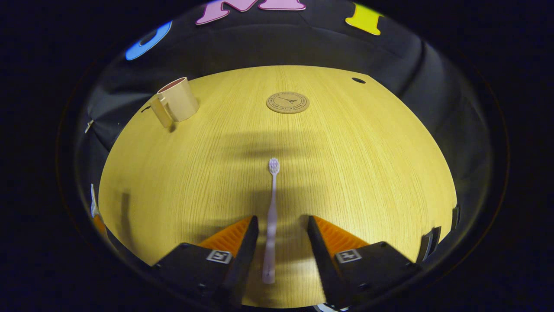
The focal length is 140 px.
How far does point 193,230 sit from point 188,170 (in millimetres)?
102

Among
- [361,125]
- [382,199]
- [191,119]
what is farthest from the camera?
[191,119]

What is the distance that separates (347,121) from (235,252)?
280 mm

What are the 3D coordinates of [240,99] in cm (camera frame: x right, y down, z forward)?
(-8.5, -15.5, 28.1)

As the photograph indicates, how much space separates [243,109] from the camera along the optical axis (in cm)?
25.8

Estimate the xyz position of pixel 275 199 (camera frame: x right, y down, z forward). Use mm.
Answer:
(-4, 53, 159)

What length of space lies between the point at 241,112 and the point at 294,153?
0.474 ft

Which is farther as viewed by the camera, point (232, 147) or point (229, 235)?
point (232, 147)

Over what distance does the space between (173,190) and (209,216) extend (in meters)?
0.08

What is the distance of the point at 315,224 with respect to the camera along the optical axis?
0.396 feet

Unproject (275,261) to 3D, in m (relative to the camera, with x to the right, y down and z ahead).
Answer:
(-0.002, 0.128, 0.116)

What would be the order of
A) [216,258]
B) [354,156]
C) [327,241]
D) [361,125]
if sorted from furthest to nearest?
1. [361,125]
2. [354,156]
3. [327,241]
4. [216,258]

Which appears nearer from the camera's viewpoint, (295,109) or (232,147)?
(232,147)

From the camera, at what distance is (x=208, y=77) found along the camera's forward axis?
0.41 metres

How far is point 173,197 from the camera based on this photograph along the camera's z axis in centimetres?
15.7

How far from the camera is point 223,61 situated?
1.251 ft

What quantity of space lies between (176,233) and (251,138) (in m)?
0.20

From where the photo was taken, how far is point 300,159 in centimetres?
19.0

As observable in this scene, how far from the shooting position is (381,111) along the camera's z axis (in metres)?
0.27

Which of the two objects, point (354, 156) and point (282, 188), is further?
point (354, 156)

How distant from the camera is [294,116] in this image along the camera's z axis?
24.1cm

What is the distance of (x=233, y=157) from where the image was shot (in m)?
0.19

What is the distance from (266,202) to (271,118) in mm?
162
